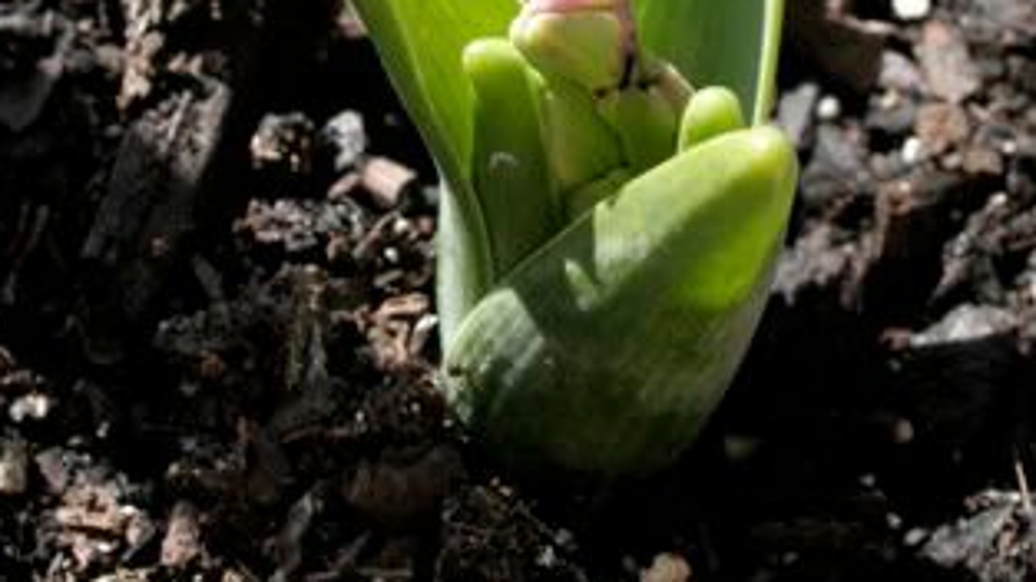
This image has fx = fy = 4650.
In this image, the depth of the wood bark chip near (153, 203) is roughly 456 mm.
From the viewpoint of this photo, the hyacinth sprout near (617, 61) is 398 mm away.
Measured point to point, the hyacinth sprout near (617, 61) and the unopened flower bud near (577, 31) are 7 mm apart.
